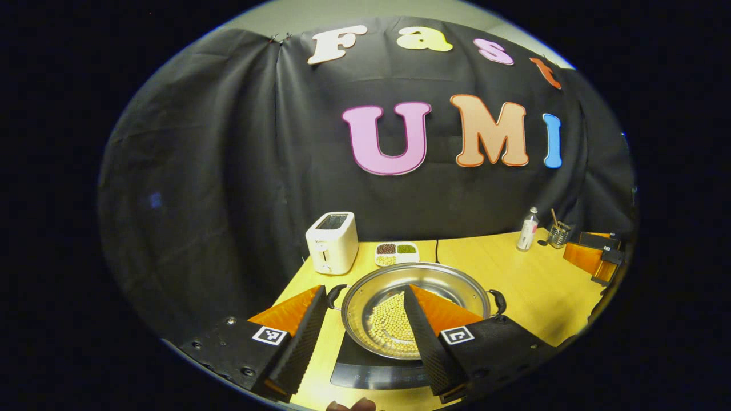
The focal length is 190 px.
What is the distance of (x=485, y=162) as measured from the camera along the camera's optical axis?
0.54 metres

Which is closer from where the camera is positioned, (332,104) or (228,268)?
(228,268)

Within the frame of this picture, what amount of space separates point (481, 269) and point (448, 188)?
34.4 cm

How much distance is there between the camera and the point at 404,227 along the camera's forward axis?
0.70 m

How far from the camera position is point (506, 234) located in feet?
2.08

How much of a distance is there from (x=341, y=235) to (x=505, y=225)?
2.258 feet

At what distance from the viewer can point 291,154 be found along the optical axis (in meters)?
0.65

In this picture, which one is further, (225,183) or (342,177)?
(342,177)

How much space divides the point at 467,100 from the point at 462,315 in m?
0.69

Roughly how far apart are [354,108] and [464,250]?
0.71 metres

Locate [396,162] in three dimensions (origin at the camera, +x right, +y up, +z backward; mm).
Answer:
(104, 188, -613)

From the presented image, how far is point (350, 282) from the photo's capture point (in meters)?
0.50

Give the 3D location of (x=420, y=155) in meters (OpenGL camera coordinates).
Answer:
(0.185, 0.212, -0.586)

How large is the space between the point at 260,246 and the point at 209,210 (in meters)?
0.27

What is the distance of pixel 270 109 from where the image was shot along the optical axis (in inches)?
22.67

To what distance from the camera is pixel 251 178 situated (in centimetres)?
56.3

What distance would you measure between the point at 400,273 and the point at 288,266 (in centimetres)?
59.0

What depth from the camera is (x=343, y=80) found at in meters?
0.52

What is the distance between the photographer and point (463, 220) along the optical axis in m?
0.65

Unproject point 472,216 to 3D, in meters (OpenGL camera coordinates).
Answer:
(0.420, -0.028, -0.639)
